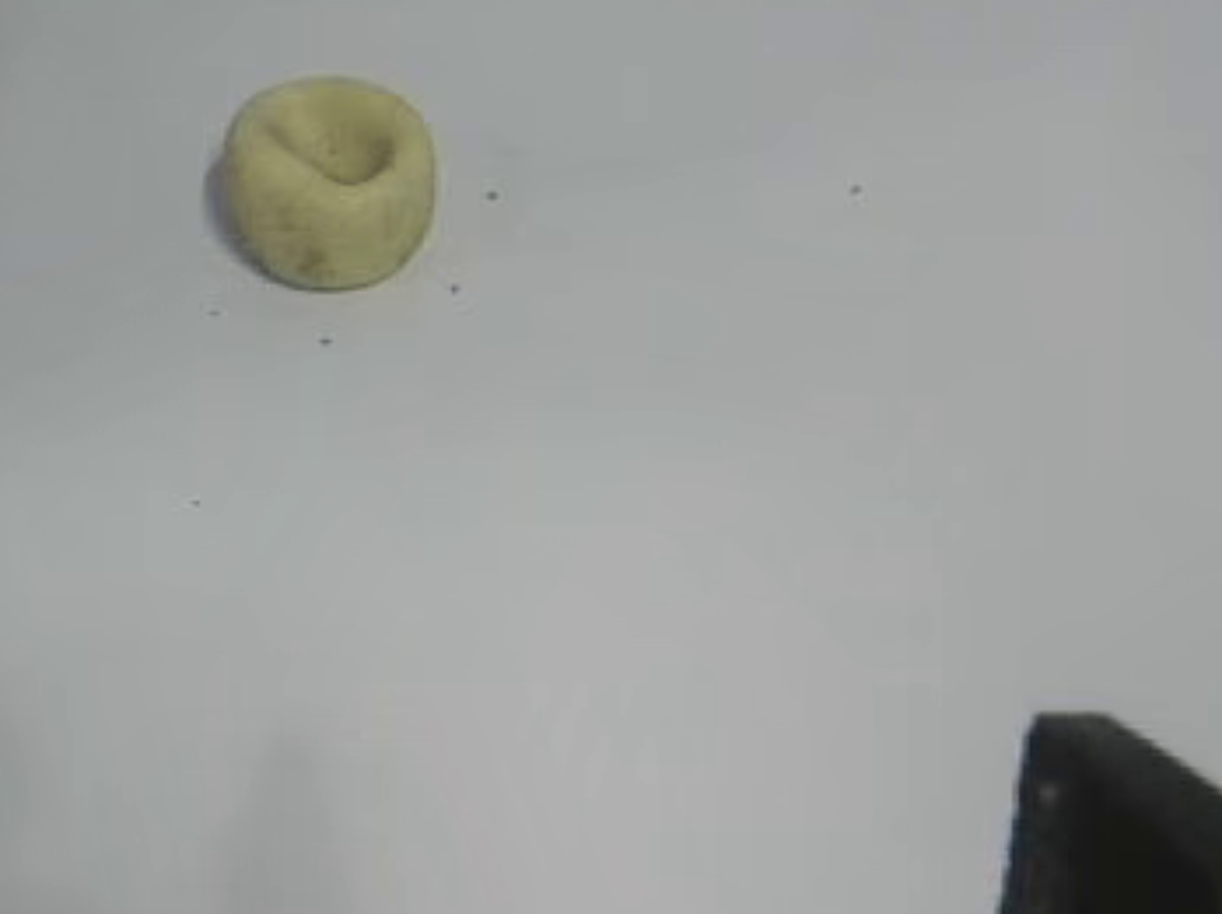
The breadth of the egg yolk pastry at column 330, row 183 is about 6cm.
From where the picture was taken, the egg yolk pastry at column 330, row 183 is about 46cm away.
